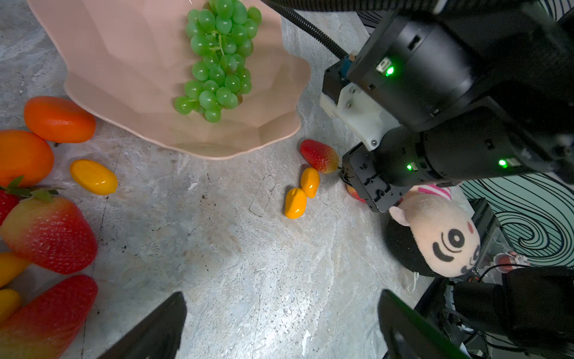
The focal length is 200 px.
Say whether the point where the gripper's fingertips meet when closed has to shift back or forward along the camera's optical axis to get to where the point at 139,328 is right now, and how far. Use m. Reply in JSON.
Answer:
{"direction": "back", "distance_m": 0.024}

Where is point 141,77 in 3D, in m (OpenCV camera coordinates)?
(-0.154, -0.110, 0.220)

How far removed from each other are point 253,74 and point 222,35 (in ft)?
0.183

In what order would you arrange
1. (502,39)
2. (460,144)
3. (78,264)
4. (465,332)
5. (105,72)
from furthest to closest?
(465,332) → (105,72) → (78,264) → (460,144) → (502,39)

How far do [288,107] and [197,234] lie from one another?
17.6cm

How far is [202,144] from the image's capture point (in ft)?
0.677

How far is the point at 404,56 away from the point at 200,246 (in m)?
0.219

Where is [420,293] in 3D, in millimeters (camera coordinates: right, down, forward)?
(218, 160, 317)

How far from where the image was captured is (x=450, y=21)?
96 millimetres

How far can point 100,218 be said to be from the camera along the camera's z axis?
181mm

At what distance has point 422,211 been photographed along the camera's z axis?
26.8 centimetres

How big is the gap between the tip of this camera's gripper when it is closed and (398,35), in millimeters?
136

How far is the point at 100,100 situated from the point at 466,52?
25.0 cm

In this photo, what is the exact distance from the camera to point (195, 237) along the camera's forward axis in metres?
0.209

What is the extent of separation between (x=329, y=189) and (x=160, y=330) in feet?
0.855

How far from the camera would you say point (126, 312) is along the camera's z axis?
6.70 inches

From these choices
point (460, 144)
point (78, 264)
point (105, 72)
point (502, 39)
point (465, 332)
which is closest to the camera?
point (502, 39)

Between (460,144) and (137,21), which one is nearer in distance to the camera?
(460,144)

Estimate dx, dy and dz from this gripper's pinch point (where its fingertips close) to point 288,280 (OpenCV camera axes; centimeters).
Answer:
(0.8, 5.4, 14.2)

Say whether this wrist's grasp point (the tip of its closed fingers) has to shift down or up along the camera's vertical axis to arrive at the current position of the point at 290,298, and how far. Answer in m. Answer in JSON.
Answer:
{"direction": "down", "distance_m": 0.071}

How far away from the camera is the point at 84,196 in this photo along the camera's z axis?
181 mm

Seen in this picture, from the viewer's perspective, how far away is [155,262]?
7.42 inches

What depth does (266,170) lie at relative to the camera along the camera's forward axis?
268mm

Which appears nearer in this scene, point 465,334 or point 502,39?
point 502,39

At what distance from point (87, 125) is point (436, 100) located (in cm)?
26.5

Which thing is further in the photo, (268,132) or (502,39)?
(268,132)

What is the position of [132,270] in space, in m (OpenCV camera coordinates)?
(-0.134, 0.072, 0.180)
